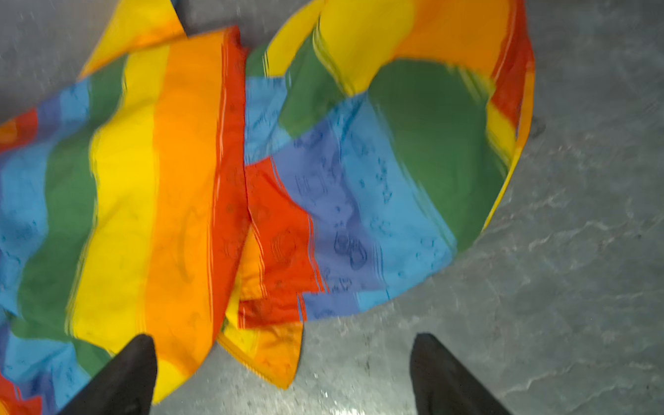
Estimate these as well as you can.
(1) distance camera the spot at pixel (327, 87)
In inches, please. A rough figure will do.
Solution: 9 in
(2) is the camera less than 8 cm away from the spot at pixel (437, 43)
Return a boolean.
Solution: false
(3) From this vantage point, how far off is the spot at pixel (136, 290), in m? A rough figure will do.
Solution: 0.27 m
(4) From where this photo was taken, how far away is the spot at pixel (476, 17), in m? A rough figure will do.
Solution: 0.18 m
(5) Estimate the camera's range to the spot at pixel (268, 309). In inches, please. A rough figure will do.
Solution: 12 in
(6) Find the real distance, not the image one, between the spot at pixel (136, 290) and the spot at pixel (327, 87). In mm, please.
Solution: 221 mm
